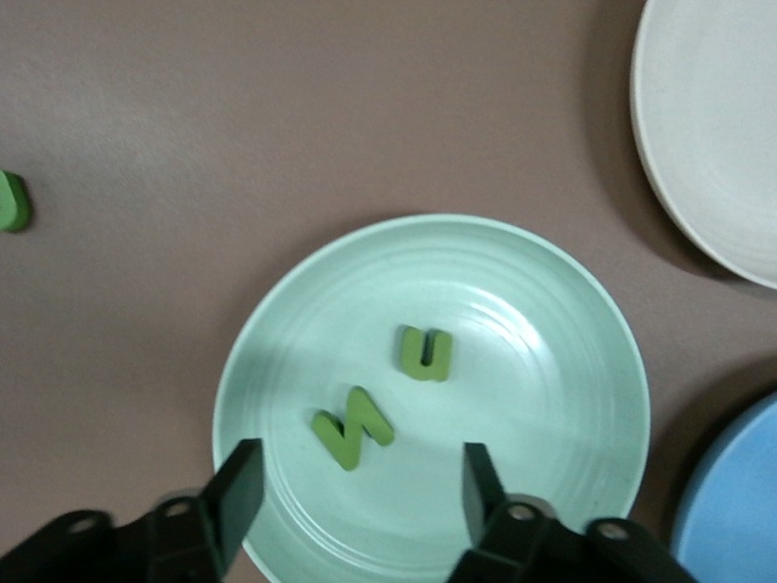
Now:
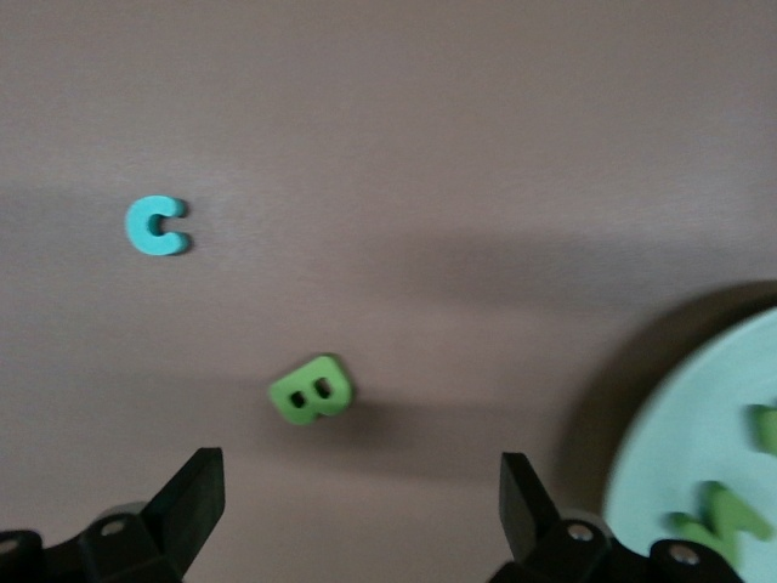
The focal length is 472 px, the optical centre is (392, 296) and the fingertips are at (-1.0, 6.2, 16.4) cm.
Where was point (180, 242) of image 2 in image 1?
out of view
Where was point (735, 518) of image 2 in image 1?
[363, 420]
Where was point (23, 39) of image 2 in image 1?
out of view
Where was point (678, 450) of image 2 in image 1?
[329, 349]
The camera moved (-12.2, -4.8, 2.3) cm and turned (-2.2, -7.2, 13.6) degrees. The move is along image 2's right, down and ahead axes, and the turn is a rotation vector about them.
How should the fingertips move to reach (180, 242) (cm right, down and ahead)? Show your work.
Match in image 1: out of view, so can't triangulate
Estimated depth ≈ 19.3 cm
Right of the camera = (x - centre x) · depth / focal length = (180 - 392) · 19.3 / 472 = -8.7 cm
Down from the camera = (y - centre y) · depth / focal length = (242 - 296) · 19.3 / 472 = -2.2 cm
From the fingertips = (right, down, depth) - fingertips = (-8.7, -2.2, 19.3) - (-1.0, 6.2, 16.4) = (-7.7, -8.4, 2.9) cm
Between the fingers? no
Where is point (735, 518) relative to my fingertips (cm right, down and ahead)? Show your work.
Match in image 1: (363, 420)
Lens distortion: small
With the camera's turn undone = (363, 420) rotated by (2.2, 7.2, -13.6) degrees = (450, 398)
Parallax in x = 450 - 735 = -285 px
Pixels from centre = 450 - 392 = 58 px
Depth = (focal length · move right - pixels from centre · move ahead) / parallax = (472 · (-12.2) - 58 · 2.3) / (-285) = (-5758.4 - 133.4) / (-285) = -5891.8 / (-285) = 20.7 cm
Right of the camera ≈ 15.2 cm
Down from the camera ≈ 9.8 cm
From the fingertips = (right, down, depth) - fingertips = (15.2, 9.8, 20.7) - (-1.0, 6.2, 16.4) = (16.2, 3.6, 4.3) cm
Between the fingers? no
